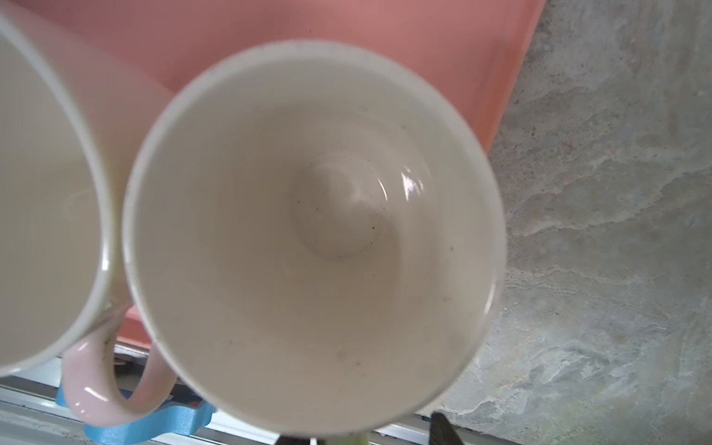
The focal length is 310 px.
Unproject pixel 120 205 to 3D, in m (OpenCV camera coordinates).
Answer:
(-0.053, -0.003, 0.073)

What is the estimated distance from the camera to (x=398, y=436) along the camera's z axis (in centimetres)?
19.7

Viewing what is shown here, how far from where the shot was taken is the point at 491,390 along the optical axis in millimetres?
192

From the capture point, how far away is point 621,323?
7.25 inches

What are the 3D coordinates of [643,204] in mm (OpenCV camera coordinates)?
(161, -9, 172)

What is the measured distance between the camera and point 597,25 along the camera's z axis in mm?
158

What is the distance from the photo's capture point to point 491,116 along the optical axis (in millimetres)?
158

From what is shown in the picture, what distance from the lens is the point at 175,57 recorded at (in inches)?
6.35

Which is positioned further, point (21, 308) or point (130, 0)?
point (130, 0)

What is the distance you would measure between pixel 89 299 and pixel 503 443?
238 millimetres

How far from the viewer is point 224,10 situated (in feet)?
0.52

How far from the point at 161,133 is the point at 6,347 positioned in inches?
2.81

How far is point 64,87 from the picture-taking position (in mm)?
67

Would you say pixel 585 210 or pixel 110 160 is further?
pixel 585 210

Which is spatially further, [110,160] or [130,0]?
[130,0]

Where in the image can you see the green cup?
[313,239]

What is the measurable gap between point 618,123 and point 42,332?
248 millimetres

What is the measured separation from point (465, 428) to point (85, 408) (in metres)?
0.20
